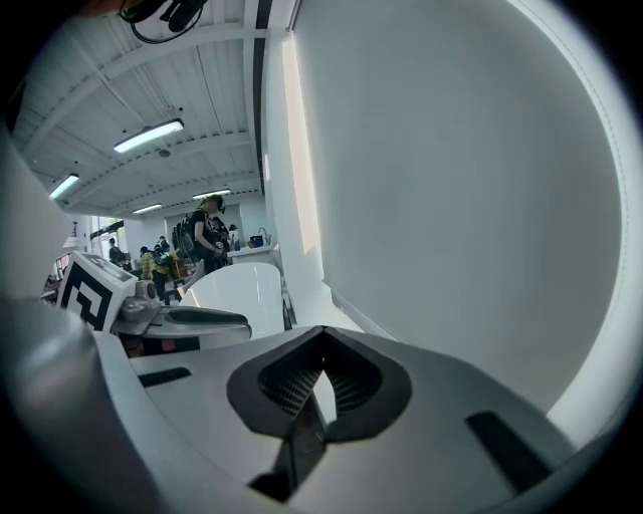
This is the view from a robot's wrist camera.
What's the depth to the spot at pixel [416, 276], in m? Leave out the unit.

0.237

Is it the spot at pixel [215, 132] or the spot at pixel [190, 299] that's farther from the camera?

spot at pixel [215, 132]

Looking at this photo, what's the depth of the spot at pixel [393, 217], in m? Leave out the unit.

0.268

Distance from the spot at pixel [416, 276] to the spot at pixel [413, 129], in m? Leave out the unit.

0.244

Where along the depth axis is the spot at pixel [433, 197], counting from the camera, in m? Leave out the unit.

0.183

